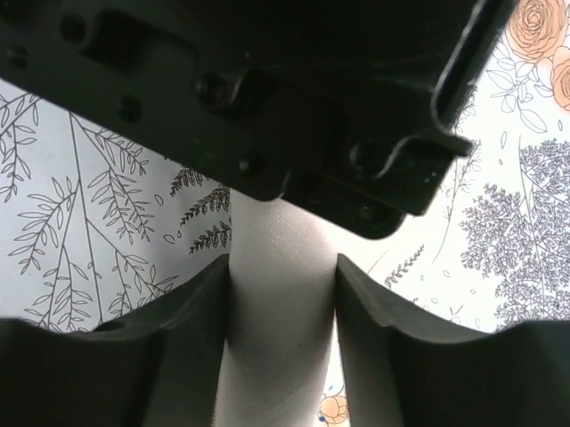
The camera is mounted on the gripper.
I'm trying to tell which is farther from the camera, the surface at (13, 223) or the surface at (436, 218).
=> It would be the surface at (436, 218).
How far does the camera sit from the surface at (299, 270)?
=> Somewhere near 12.4cm.
The surface at (13, 223) to the surface at (23, 128), how far?
=> It comes to 3.6cm.
